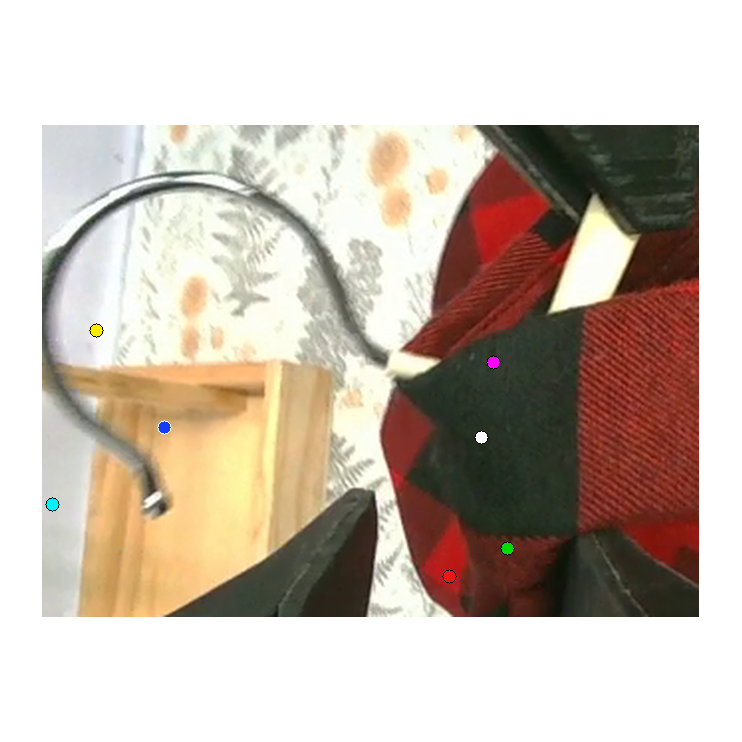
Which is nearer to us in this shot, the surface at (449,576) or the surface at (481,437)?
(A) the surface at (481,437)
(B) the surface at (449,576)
A
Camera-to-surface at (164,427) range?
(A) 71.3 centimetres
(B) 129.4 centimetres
A
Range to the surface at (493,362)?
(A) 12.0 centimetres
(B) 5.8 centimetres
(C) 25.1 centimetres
A
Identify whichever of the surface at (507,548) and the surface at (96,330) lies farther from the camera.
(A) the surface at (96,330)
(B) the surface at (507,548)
A
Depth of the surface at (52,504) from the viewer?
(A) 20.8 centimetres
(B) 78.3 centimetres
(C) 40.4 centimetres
B
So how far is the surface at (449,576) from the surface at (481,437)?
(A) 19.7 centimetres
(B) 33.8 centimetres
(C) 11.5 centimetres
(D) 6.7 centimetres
B
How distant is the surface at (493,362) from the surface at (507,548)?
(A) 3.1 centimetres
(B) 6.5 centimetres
A
